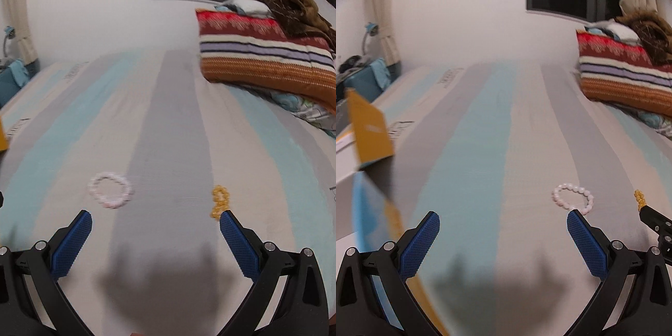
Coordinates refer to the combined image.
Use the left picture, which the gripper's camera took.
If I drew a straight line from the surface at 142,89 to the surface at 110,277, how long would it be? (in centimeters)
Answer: Approximately 54.7 cm.
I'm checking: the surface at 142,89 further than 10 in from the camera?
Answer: yes
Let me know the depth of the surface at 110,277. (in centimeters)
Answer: Roughly 16.3 cm.
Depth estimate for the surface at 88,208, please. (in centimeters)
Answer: 22.4 cm or so.
